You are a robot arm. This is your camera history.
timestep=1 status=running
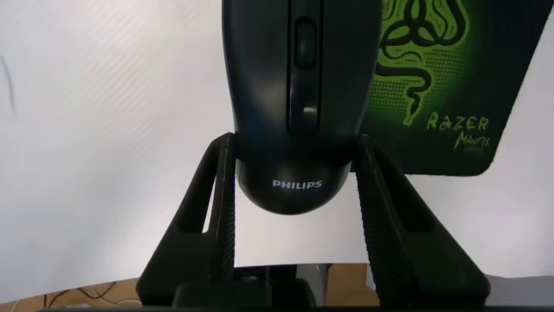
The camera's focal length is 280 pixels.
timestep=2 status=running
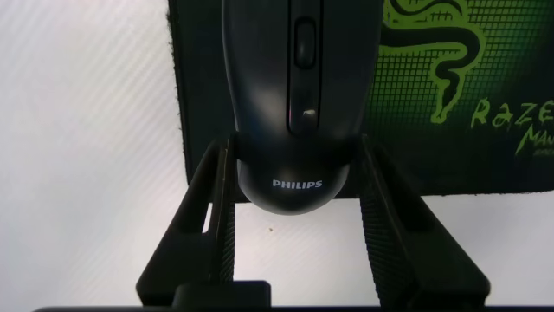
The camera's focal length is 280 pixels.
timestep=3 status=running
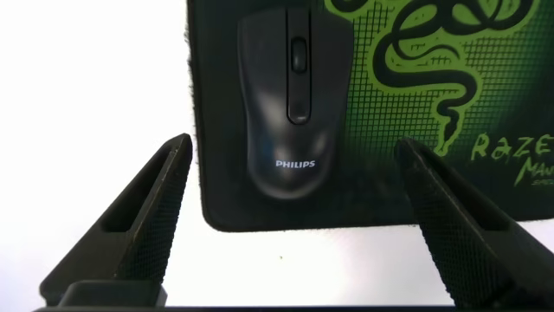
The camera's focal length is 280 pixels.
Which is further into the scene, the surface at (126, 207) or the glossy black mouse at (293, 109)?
the glossy black mouse at (293, 109)
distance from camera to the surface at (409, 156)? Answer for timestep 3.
approximately 10.6 centimeters
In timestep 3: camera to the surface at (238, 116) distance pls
approximately 17.0 centimeters
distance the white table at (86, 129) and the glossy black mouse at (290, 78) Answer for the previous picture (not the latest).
approximately 13.3 centimeters
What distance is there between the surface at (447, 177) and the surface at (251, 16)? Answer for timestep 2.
approximately 17.6 centimeters
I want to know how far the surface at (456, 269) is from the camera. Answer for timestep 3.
approximately 8.0 centimeters
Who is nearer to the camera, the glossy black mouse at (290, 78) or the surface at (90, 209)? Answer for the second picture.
the glossy black mouse at (290, 78)
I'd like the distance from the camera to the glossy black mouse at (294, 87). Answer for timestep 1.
approximately 9.9 centimeters
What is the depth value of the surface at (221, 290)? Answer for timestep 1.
approximately 6.2 centimeters
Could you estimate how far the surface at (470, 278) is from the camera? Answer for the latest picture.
approximately 7.5 centimeters
